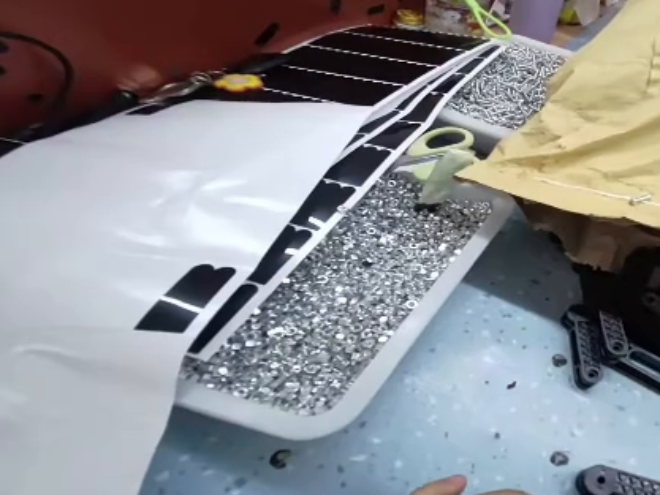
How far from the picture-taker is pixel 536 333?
0.353 meters

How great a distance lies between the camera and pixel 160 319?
313mm

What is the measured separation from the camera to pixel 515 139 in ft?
1.255

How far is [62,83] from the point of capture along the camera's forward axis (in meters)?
0.468

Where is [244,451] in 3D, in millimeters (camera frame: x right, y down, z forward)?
(-36, 147, 336)

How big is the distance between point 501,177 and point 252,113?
0.749 ft

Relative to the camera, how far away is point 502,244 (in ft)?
1.386

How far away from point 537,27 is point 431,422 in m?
0.676

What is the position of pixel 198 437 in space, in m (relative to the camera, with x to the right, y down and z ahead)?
(-0.060, 0.137, 0.347)

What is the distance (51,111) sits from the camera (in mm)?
472

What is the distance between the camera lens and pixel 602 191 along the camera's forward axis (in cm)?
29.4

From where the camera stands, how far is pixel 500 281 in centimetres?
39.3

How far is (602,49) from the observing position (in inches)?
14.02

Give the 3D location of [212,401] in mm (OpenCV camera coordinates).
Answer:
(-48, 100, 310)
